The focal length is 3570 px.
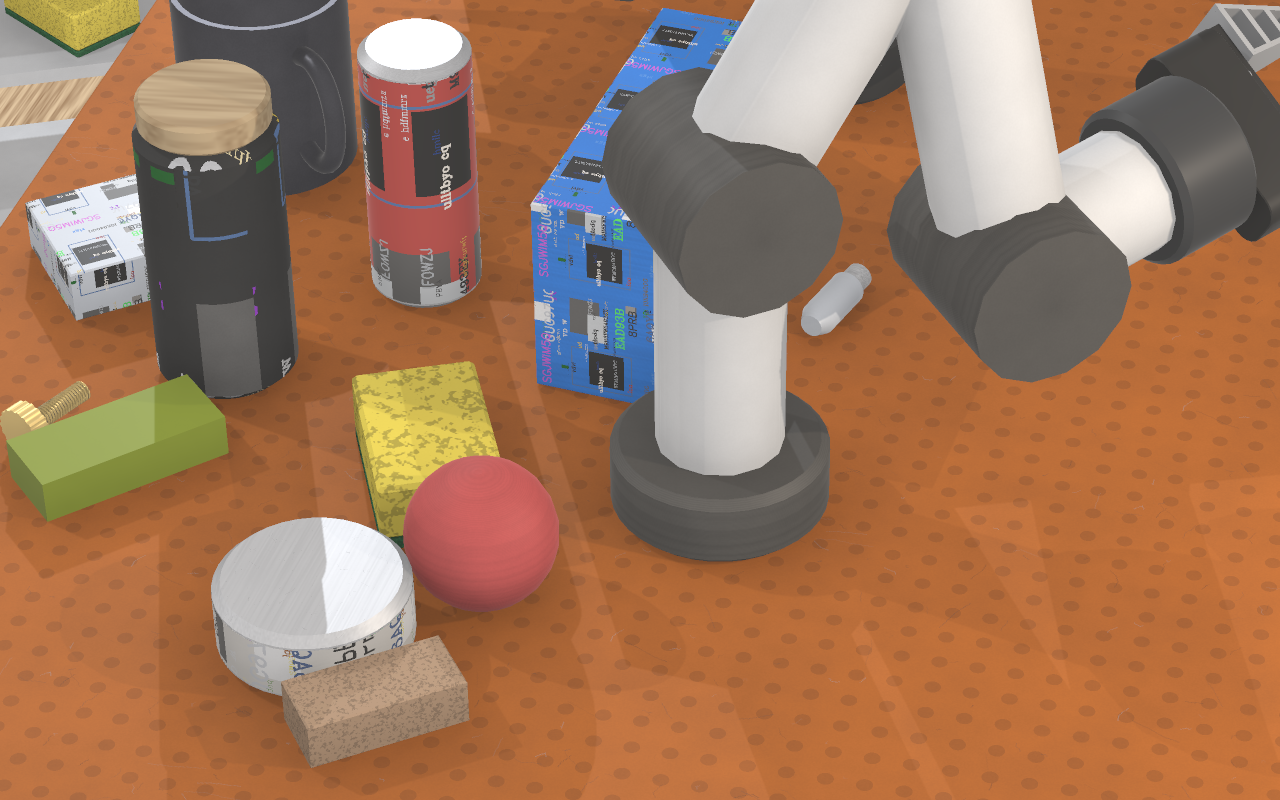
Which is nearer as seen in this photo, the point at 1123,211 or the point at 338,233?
the point at 1123,211

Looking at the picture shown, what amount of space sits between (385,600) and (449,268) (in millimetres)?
257

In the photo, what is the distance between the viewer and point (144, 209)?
5.265ft

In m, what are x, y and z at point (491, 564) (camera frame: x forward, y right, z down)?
(1.493, -0.062, 0.069)

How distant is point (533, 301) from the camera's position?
1.716 metres

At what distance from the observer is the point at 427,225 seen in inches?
66.09

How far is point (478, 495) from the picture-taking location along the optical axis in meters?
1.495

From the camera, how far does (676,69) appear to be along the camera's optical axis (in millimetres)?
1689

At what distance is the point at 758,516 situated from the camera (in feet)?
5.059

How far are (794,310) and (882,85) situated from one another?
0.191 metres

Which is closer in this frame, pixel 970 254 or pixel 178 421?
pixel 970 254

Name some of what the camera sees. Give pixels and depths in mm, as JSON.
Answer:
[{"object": "can", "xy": [310, 600], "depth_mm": 1487}, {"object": "ball", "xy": [481, 533], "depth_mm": 1490}]

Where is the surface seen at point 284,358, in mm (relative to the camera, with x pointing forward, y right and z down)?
(1655, -165, -19)

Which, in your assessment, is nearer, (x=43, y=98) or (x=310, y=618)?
(x=310, y=618)

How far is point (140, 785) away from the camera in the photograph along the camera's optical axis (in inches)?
57.10

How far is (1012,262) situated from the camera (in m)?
1.465

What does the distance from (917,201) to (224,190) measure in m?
0.309

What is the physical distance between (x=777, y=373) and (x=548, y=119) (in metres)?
0.353
